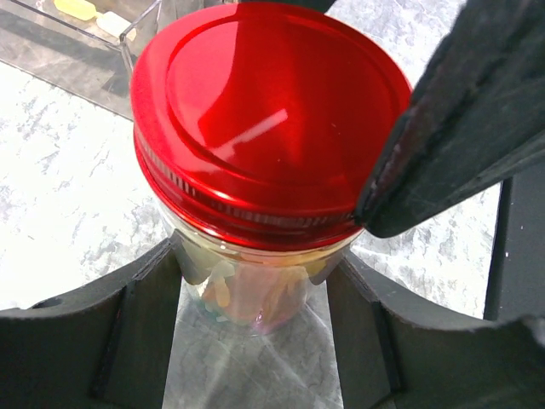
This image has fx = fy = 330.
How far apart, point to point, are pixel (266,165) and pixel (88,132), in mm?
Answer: 187 mm
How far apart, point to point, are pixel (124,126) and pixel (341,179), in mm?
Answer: 189 mm
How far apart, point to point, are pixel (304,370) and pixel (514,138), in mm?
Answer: 147 mm
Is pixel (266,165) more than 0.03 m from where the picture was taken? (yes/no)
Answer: Yes
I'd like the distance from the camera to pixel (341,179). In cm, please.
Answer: It's 6.1 cm away.
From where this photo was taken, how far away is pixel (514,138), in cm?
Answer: Pixel (514,138) sits about 4.8 cm away.
